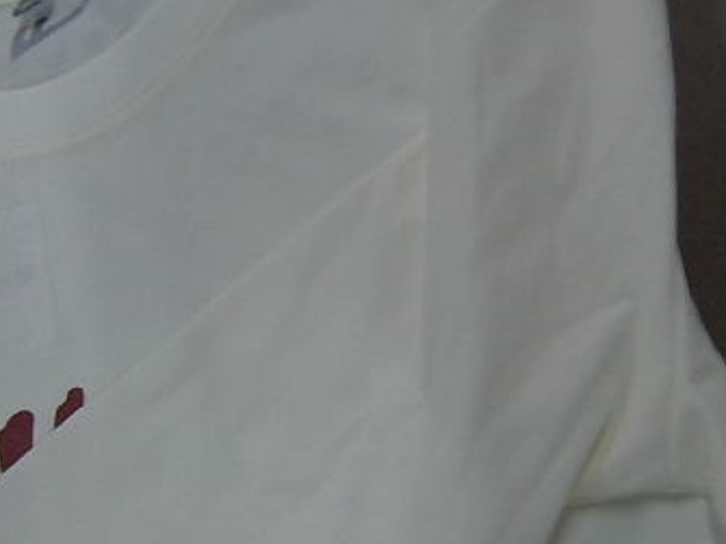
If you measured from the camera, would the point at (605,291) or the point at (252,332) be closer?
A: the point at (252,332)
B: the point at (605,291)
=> B: the point at (605,291)
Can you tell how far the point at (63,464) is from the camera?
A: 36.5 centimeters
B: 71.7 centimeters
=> A: 36.5 centimeters
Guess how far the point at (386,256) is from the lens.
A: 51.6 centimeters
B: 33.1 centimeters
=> B: 33.1 centimeters
